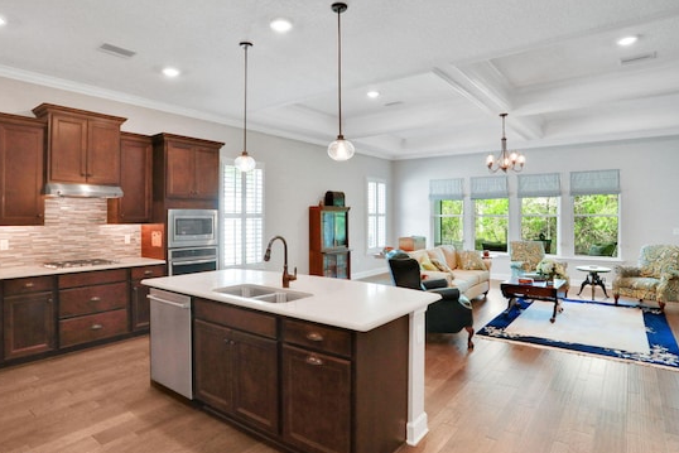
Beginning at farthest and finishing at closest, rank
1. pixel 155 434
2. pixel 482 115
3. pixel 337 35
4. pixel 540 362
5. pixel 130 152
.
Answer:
pixel 482 115 → pixel 130 152 → pixel 540 362 → pixel 337 35 → pixel 155 434

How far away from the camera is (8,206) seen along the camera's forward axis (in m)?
3.90

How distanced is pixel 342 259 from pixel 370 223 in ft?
6.14

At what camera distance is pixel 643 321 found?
216 inches

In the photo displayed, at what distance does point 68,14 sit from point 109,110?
2.06 metres

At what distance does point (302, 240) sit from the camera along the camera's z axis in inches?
293

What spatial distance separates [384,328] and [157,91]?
411 cm

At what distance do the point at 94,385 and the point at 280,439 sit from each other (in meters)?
1.96

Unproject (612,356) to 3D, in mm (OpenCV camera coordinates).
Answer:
(2698, 1281, 4190)

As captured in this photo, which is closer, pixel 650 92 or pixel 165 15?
pixel 165 15

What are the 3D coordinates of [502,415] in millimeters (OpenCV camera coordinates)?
(1168, 1353, 3022)

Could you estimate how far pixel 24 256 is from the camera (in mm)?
4301

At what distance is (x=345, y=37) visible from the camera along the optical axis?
3.42 m

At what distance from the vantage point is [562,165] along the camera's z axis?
8325 millimetres

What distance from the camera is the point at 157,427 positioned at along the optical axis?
2.81 m

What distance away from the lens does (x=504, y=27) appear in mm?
3275

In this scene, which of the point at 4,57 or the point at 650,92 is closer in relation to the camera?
the point at 4,57

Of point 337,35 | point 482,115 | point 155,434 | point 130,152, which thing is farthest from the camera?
point 482,115

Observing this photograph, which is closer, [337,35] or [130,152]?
[337,35]

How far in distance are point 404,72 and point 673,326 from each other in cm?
461

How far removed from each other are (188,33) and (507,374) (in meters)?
4.04

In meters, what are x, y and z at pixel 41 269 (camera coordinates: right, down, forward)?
(-3.01, 0.43, 4.07)

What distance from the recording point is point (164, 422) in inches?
113
